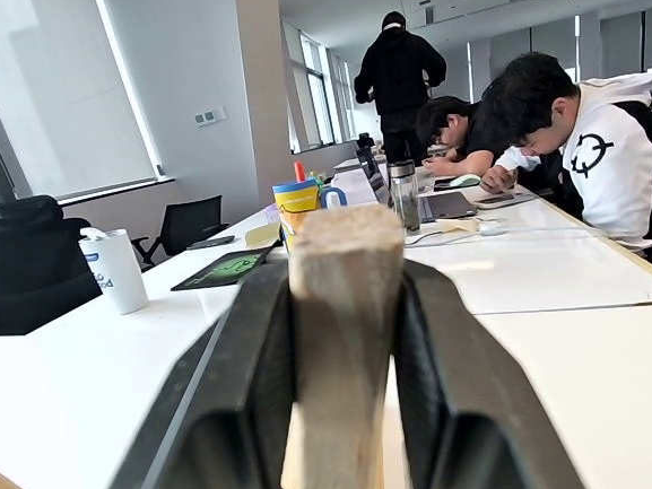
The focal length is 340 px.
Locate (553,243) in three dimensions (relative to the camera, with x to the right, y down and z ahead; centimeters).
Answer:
(42.5, -0.2, 63.1)

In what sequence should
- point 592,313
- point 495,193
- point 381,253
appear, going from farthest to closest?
point 495,193 > point 592,313 > point 381,253

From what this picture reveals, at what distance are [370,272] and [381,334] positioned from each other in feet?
0.050

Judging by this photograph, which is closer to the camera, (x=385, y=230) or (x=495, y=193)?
(x=385, y=230)

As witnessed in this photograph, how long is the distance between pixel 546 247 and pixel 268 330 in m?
0.694

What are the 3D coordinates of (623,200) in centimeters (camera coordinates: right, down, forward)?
(63.2, -9.4, 71.3)

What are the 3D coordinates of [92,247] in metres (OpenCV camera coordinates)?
(-0.462, 0.008, 0.698)

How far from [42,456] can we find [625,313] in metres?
0.664

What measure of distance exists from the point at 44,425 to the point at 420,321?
0.539 m

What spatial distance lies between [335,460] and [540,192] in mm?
1137

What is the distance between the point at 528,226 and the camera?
750 millimetres

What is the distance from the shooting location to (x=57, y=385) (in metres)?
0.501

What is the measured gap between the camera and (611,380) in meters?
0.300

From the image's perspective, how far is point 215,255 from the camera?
107.8 centimetres

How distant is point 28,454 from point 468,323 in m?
0.509

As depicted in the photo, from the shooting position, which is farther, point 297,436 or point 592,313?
point 592,313

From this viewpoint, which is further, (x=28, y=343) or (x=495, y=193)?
(x=495, y=193)

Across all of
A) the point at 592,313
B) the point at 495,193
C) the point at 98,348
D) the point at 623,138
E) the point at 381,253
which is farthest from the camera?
the point at 495,193

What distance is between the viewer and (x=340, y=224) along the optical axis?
0.082 metres

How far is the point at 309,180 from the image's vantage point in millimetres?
624

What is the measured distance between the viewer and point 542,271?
0.532 metres

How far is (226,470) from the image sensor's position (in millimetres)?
57

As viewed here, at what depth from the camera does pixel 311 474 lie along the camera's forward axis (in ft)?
0.289
